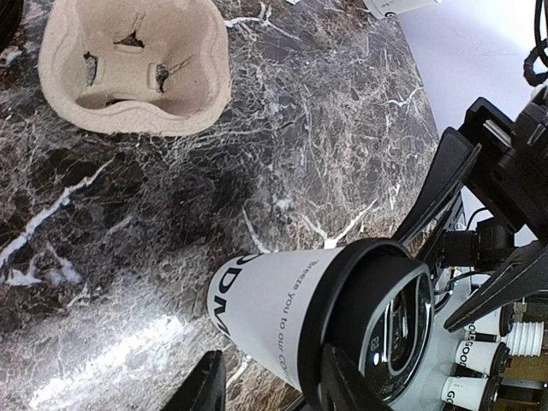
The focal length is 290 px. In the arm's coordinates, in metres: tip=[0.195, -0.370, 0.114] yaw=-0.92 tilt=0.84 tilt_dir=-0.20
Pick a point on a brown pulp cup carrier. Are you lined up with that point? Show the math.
Brown pulp cup carrier: pixel (128, 66)
Spot straight below the gripper: (168, 306)
Offset right in the image ≈ -0.035 m
Offset up in the image ≈ 0.151 m
Image right, in the arm's axes = (cos(yaw), sin(yaw)) = (cos(-0.92), sin(-0.92)) = (0.606, -0.796)
Image up, in the arm's axes = (-sin(yaw), cos(yaw)) = (0.796, 0.606)
Move = offset right × image right + offset up × image up = -0.035 × (0.606, -0.796) + 0.151 × (0.796, 0.606) = (0.099, 0.119) m
New position = tip + move = (0.195, -0.370) + (0.099, 0.119) = (0.294, -0.251) m
Distance to move = √(0.099² + 0.119²) = 0.155 m
Lined up (within 0.02 m)? 0.155 ≥ 0.02, so no
